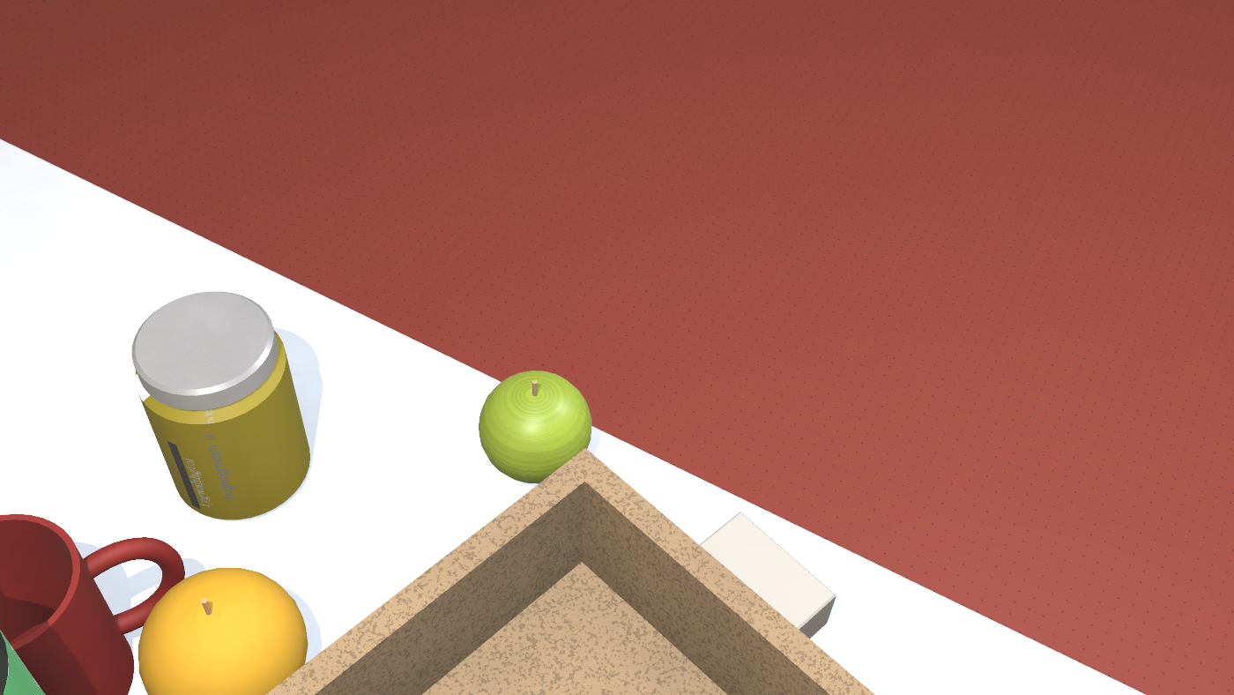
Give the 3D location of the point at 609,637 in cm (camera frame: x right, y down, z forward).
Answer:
(-0.4, 14.2, 61.0)

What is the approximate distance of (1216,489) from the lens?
4.680 feet

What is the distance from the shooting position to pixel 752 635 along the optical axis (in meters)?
0.541

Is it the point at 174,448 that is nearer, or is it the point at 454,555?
the point at 454,555

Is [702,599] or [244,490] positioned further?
[244,490]

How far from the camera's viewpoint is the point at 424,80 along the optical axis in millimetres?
1855

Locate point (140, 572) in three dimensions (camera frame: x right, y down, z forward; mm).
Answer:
(-239, 113, 626)

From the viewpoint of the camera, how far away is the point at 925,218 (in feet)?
5.588

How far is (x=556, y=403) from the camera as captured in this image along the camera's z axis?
63.9cm

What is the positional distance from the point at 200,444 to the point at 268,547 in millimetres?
75

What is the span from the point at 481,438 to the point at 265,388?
11.6cm

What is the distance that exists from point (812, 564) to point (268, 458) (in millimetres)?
281

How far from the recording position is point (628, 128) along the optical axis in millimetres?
1802

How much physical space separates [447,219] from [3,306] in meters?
0.947

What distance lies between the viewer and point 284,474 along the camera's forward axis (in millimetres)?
637

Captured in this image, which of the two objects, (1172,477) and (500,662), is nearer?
(500,662)

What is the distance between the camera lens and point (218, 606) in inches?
21.32
